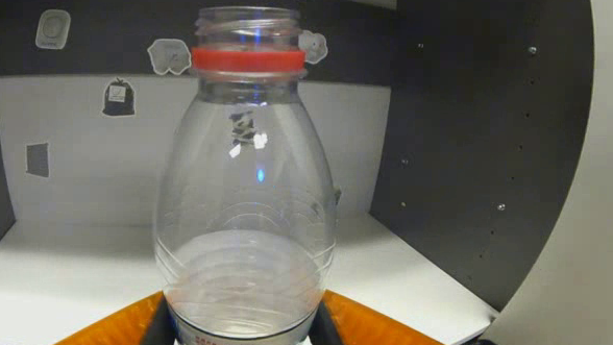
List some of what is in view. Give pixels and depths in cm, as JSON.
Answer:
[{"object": "shelf", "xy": [63, 272], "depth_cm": 24.5}, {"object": "bottle", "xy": [245, 211], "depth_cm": 9.0}]

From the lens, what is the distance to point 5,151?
0.26 meters

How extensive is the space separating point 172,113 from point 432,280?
1.120ft

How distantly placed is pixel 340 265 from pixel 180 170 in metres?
0.30

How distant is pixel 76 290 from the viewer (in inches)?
9.03

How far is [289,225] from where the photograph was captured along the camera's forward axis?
95 mm

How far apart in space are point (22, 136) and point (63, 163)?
0.197 feet

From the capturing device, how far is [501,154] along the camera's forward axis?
0.871 feet

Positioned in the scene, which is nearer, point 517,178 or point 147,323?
point 147,323

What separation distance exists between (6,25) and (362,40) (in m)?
0.41

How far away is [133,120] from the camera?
311 millimetres

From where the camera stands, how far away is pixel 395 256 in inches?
14.52

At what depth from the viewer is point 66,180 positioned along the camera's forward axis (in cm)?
30.3

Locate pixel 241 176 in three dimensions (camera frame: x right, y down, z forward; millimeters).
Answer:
(-17, 1, 88)

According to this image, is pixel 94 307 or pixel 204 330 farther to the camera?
pixel 94 307

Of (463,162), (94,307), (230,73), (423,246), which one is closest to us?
(230,73)

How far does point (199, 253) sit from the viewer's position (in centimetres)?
9.1

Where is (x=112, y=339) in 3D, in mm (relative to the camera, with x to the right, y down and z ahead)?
(-63, 71, 90)
